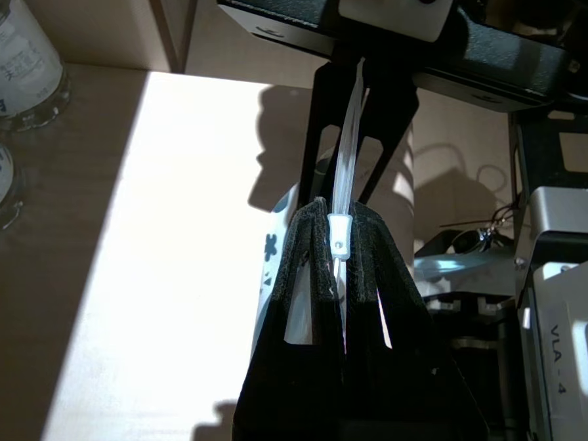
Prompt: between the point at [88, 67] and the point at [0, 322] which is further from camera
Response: the point at [88, 67]

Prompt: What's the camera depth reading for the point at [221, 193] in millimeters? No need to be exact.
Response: ~290 millimeters

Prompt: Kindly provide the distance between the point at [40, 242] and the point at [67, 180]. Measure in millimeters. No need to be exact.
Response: ~46 millimeters

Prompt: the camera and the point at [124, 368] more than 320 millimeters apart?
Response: no

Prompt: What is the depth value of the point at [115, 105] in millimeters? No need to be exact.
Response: ~315 millimeters

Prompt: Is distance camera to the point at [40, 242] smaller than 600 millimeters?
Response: yes

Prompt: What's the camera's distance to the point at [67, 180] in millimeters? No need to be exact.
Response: ~290 millimeters

